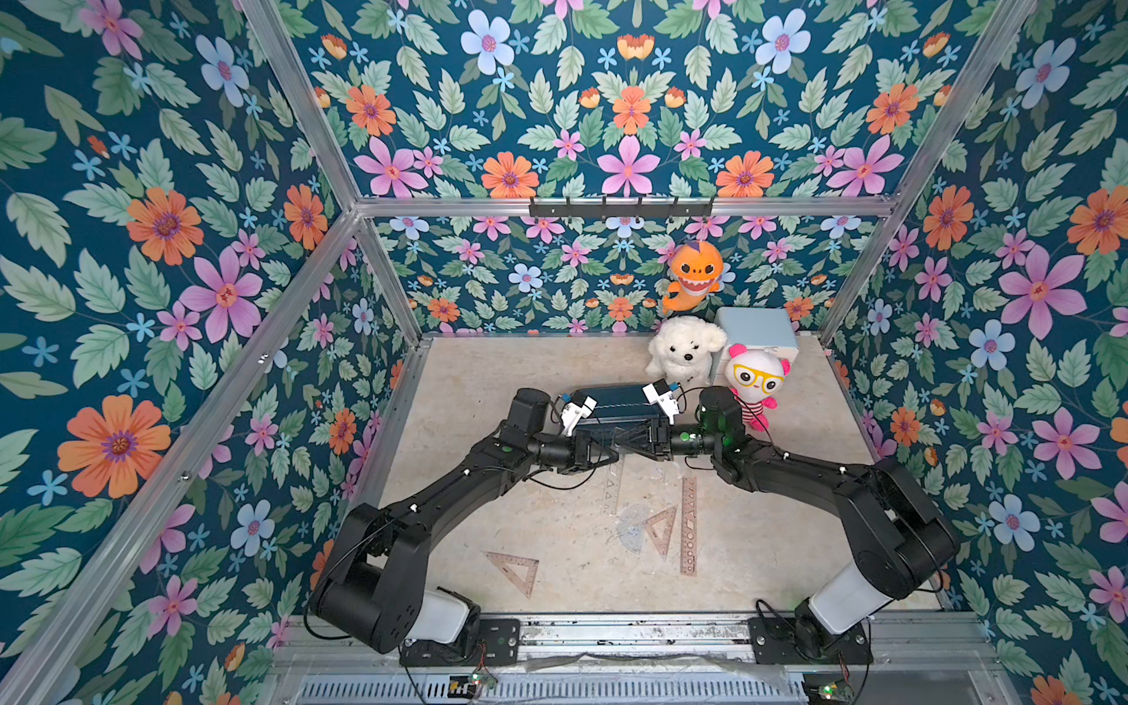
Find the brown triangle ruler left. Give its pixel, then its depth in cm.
(502, 561), 84.0 cm
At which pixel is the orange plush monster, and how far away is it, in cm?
(697, 267), 98.7 cm
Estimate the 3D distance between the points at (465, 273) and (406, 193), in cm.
23.0
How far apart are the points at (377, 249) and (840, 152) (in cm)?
104.3
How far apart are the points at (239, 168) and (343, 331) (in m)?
0.36
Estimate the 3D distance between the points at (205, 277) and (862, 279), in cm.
132.6
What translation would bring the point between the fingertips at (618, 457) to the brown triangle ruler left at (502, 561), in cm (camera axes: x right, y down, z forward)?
-22.6, 21.1, 4.8
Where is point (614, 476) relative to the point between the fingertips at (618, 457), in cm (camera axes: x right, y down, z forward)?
-0.9, 3.2, -1.2
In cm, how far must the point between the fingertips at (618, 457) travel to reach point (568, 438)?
10.6
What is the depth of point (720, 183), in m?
0.94
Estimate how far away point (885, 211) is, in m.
0.95
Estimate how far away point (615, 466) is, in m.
0.79
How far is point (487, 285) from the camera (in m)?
1.14
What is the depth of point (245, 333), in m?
0.69
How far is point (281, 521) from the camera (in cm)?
77.2
